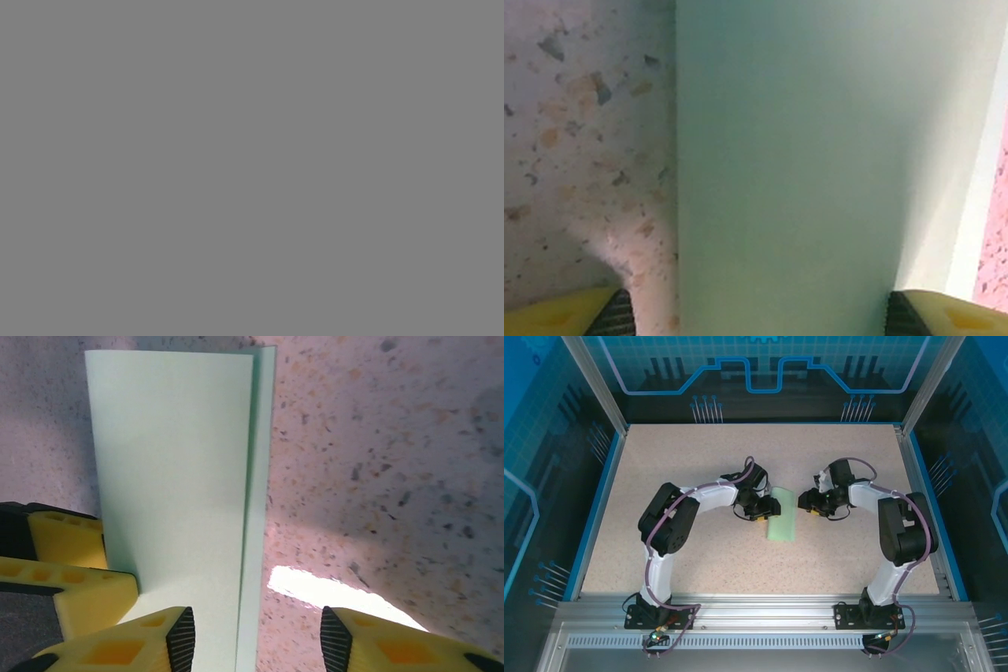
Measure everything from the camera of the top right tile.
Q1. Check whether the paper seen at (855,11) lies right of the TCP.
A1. yes

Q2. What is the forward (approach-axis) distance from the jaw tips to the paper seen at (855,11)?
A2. The paper seen at (855,11): 0.6 in.

